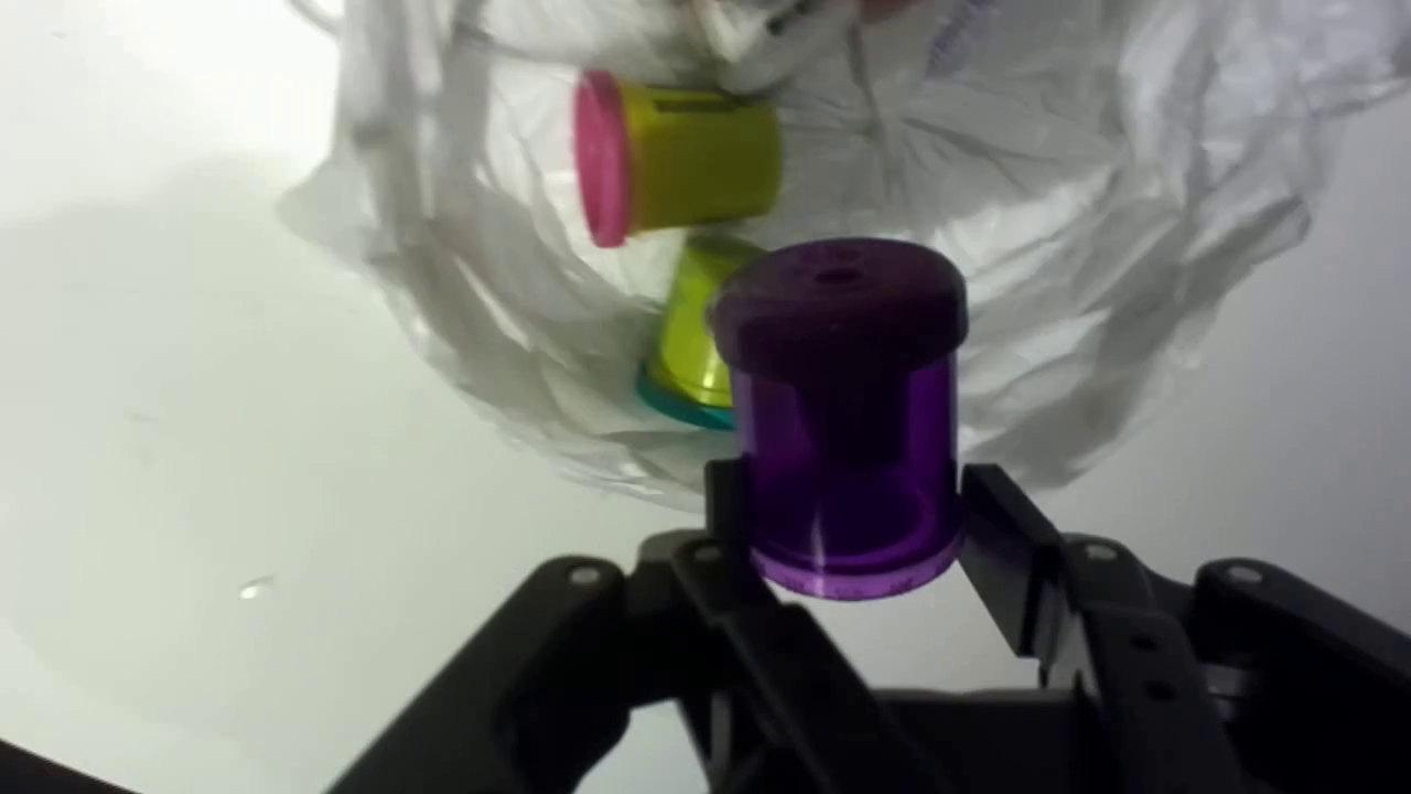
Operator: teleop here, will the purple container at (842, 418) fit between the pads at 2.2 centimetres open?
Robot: no
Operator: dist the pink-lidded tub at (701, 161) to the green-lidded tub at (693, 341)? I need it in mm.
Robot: 55
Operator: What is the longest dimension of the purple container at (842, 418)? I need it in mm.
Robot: 72
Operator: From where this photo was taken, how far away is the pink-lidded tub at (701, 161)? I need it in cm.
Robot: 23
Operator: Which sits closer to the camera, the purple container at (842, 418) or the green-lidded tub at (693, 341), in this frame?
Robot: purple container
